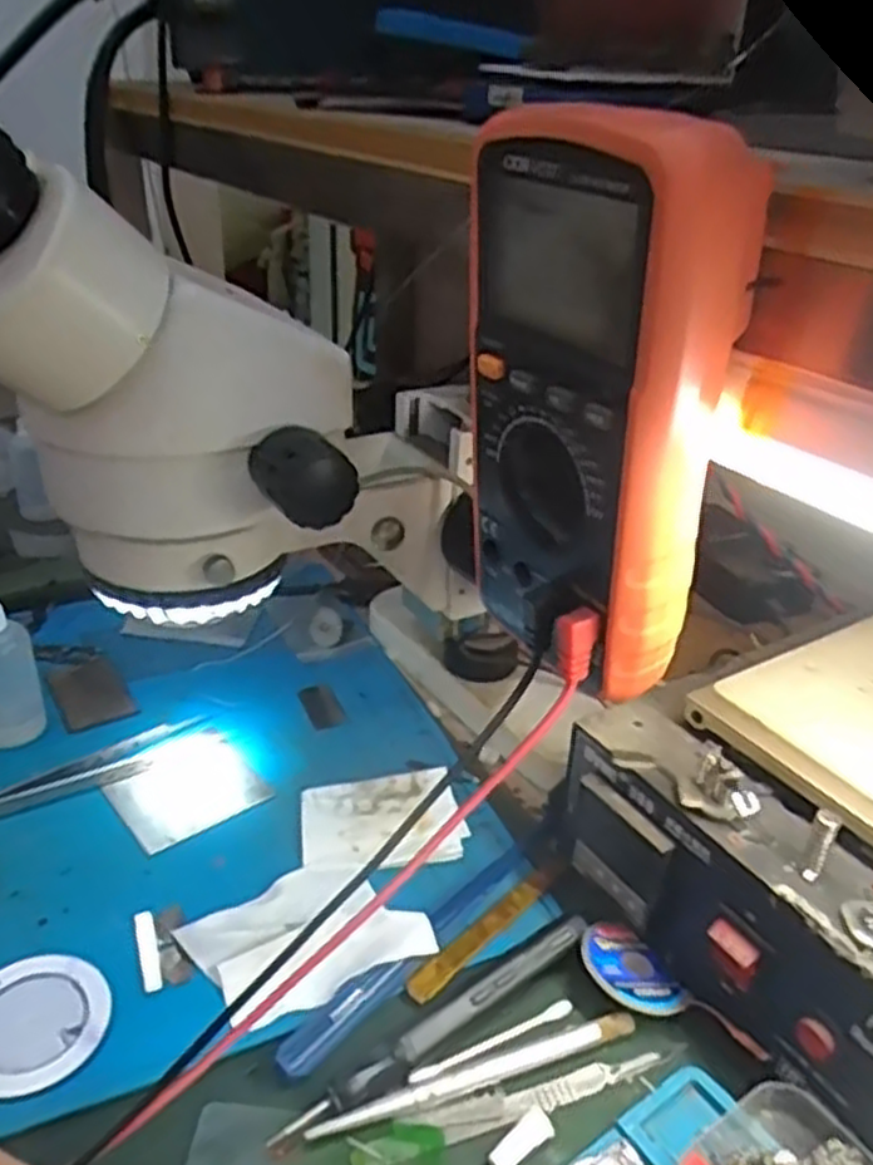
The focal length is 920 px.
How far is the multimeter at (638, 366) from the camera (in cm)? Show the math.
Edge pixels: (691, 115), (604, 701)
Real span ≈ 18.9 cm
Apparent span = √((691 - 604)² + (701 - 115)²) = 592 px
Distance = focal length × real span / apparent span = 920 × 18.9 / 592 = 29.4 cm
